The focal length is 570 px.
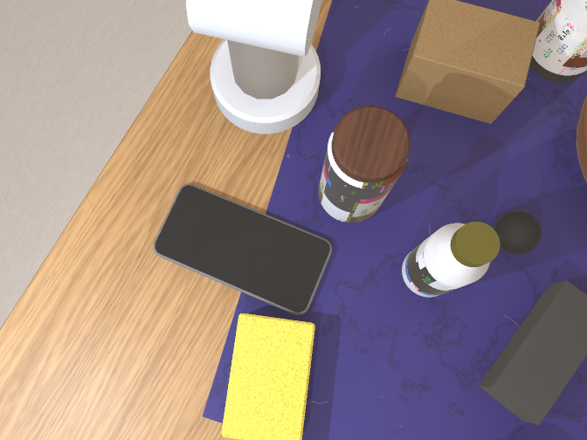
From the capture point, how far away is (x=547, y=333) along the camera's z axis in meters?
0.491

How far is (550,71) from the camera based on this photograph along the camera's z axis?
56.7cm

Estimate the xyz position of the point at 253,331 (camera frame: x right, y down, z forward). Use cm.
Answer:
(-3.4, 9.5, 49.0)

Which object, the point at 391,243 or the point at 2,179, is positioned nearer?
the point at 391,243

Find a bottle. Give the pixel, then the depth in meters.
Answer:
(451, 258), 0.418 meters

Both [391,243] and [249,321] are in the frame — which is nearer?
[249,321]

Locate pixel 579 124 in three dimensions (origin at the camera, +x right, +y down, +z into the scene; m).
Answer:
(0.246, -0.082, 0.506)

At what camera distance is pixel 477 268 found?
41.8 centimetres

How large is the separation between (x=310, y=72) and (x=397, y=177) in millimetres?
166

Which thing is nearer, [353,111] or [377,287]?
[353,111]

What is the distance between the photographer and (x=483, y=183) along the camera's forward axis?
0.556m

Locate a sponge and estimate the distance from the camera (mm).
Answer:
[268, 379], 481 mm

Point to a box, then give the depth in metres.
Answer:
[467,59], 0.496 metres

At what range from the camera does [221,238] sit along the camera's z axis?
0.531 meters

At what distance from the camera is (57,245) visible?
0.535 meters

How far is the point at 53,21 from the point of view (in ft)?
4.458

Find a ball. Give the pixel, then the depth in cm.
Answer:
(518, 232), 50.6 cm

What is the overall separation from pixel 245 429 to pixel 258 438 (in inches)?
0.50

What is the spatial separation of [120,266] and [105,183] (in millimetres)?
84

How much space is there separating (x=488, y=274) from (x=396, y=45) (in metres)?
0.244

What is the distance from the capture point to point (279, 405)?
0.477m
